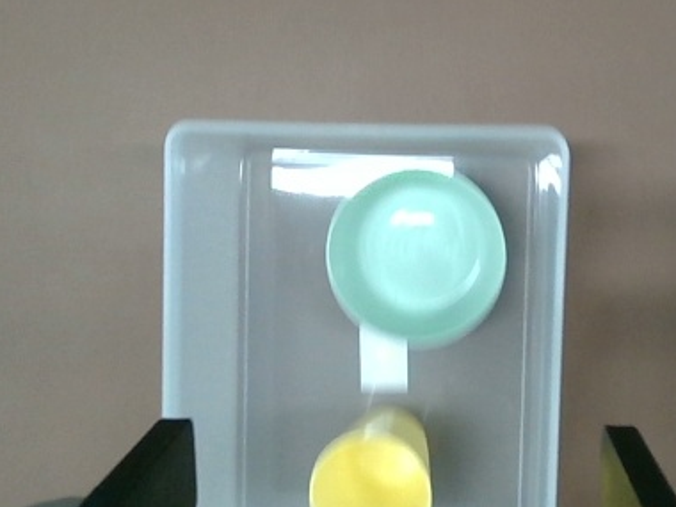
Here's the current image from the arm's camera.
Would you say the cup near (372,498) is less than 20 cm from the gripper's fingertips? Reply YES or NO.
NO.
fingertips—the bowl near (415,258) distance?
Around 34.5 cm to the bowl near (415,258).
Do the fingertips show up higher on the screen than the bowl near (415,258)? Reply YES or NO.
NO.
